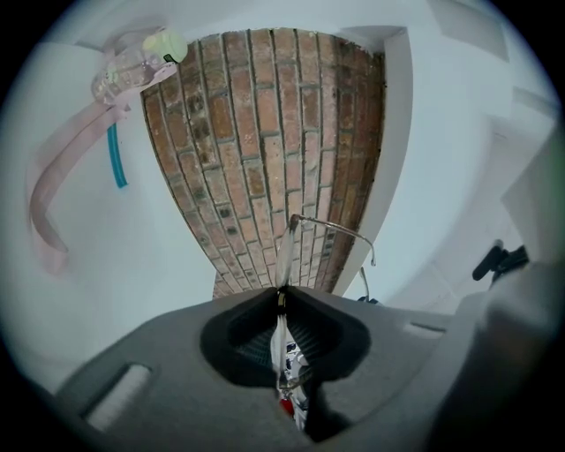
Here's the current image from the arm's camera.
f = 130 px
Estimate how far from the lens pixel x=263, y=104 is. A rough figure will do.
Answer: Around 0.27 m
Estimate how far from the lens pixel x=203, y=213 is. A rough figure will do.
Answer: Around 0.40 m
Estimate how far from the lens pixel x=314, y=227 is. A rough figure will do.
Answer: Around 0.55 m
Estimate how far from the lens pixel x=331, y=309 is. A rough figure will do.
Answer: Around 0.06 m
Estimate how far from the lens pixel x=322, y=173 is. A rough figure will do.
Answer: Around 0.41 m
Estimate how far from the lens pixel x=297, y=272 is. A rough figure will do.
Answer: Around 0.75 m
